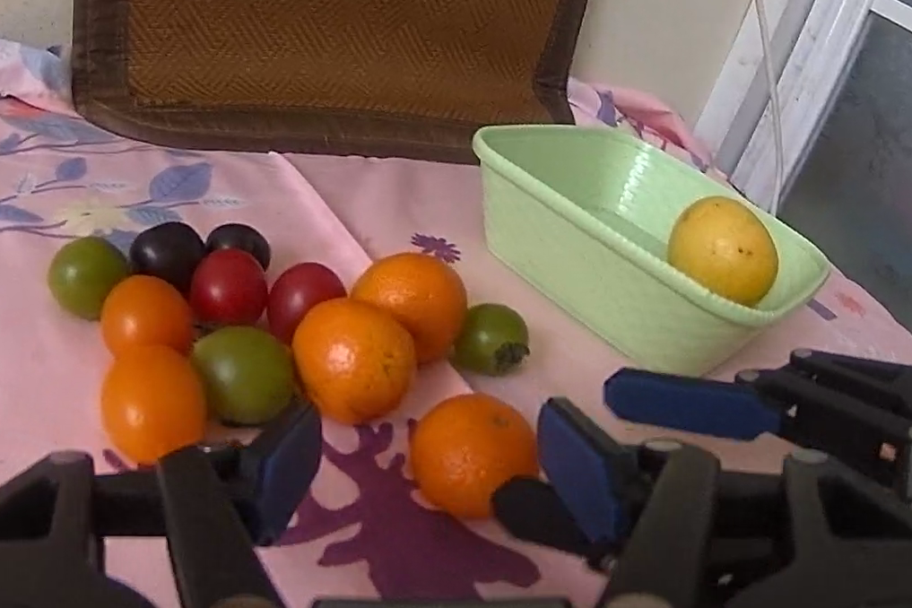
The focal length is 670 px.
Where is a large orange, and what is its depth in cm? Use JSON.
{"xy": [351, 351], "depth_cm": 18.9}
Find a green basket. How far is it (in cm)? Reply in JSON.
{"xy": [611, 186], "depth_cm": 42.7}
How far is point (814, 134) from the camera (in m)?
0.62
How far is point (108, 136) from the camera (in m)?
0.33
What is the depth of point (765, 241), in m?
0.32
